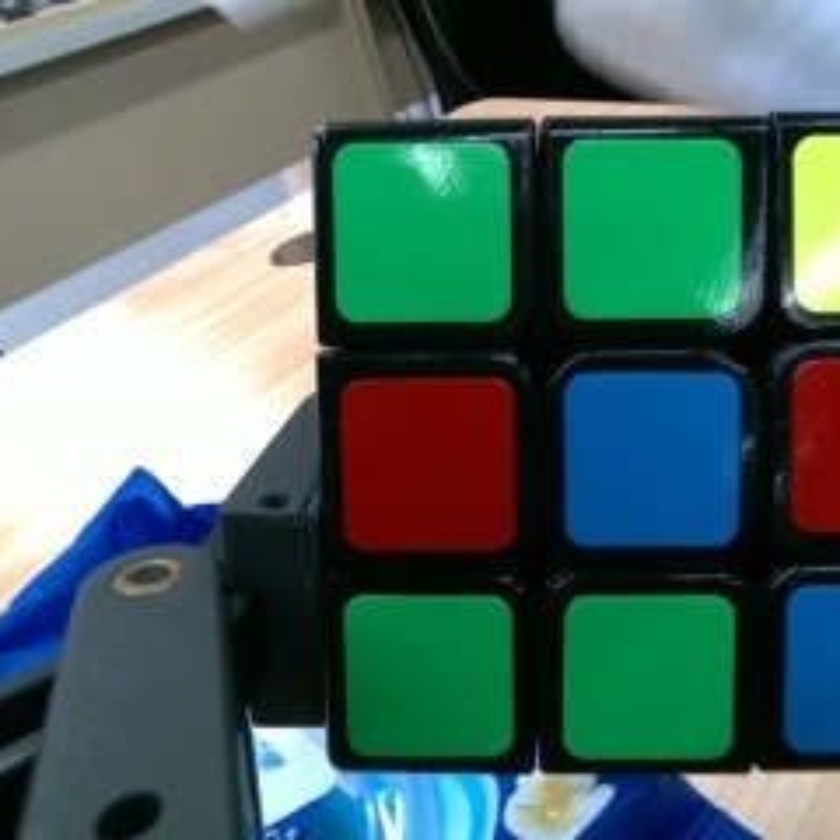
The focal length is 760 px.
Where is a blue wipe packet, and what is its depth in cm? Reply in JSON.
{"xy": [33, 614], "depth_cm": 21.2}
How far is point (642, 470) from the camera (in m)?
0.07
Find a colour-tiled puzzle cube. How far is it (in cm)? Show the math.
Position in the image: (649, 435)
Endpoints: (650, 120), (657, 768)
Size in the image = sqrt((657 - 650)**2 + (768 - 120)**2) = 648 px
Physical size ~ 5.8 cm
Distance = focal length * physical size / size in the image = 760 * 5.8 / 648 = 6.8 cm
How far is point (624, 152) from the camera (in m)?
0.07
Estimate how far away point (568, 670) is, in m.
0.07
